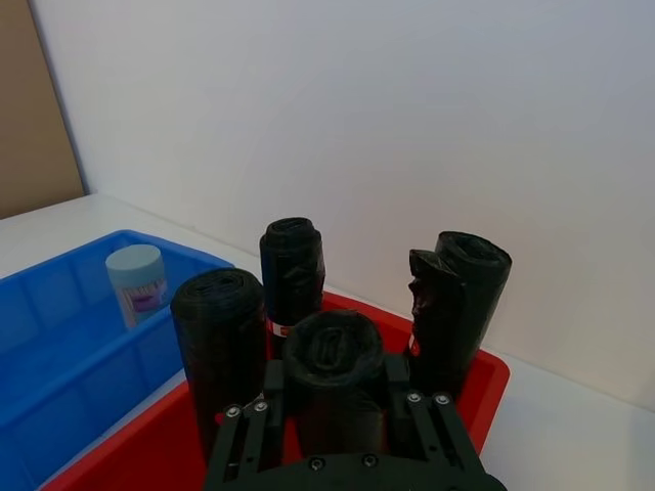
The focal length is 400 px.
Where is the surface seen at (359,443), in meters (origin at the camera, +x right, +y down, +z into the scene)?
(0.013, 0.073, 0.148)

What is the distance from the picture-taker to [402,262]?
429 mm

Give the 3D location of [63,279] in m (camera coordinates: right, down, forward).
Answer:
(-0.271, 0.035, 0.415)

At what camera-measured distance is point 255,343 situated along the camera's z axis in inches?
7.96

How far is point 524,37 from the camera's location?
284mm

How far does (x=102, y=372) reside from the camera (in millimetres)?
297

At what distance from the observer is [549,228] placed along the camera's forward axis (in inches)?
12.87

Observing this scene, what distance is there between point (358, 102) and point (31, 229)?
587 mm

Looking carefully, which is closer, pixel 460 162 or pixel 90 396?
pixel 90 396

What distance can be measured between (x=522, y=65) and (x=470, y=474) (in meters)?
0.28

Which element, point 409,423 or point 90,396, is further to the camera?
point 90,396

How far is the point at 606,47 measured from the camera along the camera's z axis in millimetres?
260

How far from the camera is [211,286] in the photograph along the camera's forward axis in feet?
0.64

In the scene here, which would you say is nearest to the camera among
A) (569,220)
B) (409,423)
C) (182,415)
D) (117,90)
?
(409,423)

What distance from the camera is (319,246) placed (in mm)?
270

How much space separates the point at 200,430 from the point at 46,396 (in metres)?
0.12

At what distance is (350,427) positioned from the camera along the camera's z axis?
0.14m

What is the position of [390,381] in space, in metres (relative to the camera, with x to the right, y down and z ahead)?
(0.023, 0.048, 0.144)

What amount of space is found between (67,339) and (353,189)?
0.33m

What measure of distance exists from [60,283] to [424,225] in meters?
0.38

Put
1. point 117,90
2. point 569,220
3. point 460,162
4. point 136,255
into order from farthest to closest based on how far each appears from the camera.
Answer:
point 117,90, point 136,255, point 460,162, point 569,220

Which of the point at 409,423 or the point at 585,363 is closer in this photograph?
the point at 409,423

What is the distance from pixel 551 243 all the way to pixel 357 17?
0.25 metres
